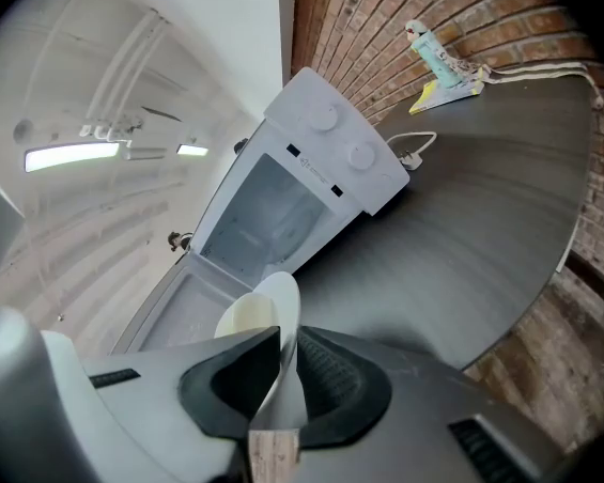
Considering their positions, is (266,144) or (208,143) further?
(208,143)

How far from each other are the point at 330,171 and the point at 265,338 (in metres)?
0.237

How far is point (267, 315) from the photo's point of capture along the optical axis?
13.3 cm

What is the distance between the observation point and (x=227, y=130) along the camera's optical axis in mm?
3635

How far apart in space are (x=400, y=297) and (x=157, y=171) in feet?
15.473

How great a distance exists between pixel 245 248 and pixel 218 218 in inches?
8.50

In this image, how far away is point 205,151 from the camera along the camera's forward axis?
10.871 feet

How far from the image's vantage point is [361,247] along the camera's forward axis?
274 mm

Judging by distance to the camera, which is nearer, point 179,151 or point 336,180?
point 336,180

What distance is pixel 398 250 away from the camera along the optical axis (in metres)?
0.210

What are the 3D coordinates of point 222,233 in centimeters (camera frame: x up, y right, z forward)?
(2.6, -24.5, 46.5)

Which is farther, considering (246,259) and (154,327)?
(246,259)

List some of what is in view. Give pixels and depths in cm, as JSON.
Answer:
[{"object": "plate", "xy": [264, 313], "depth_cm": 13.5}, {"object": "microwave", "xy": [297, 201], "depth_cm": 55.8}]

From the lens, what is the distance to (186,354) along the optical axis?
0.052m

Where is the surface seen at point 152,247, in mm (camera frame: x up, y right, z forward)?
(-138, -4331, 3591)

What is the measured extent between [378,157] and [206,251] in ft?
1.369

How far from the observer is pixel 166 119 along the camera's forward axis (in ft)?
5.128

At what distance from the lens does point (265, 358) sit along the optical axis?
0.084 m
